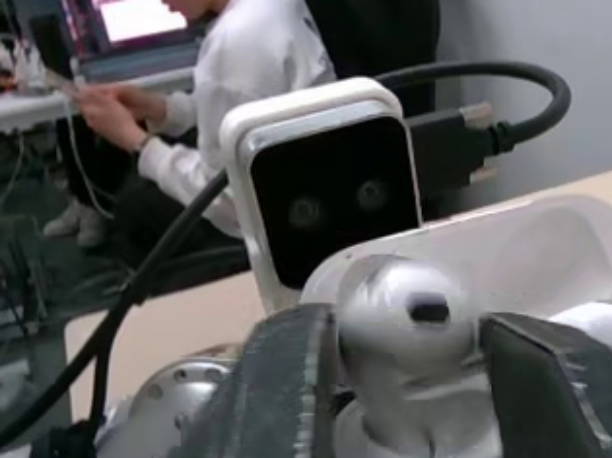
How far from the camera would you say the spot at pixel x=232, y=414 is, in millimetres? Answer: The depth is 69 millimetres.
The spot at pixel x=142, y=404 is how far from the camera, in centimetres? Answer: Close to 26.7 centimetres.
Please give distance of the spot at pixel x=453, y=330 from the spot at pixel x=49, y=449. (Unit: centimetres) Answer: I get 22.6 centimetres.
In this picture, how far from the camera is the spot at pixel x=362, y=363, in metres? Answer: The camera is 0.106 metres from the spot at pixel x=362, y=363.
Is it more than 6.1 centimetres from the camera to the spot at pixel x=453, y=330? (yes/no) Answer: Yes.
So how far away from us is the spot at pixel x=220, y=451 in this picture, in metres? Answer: Maybe 0.065 metres.
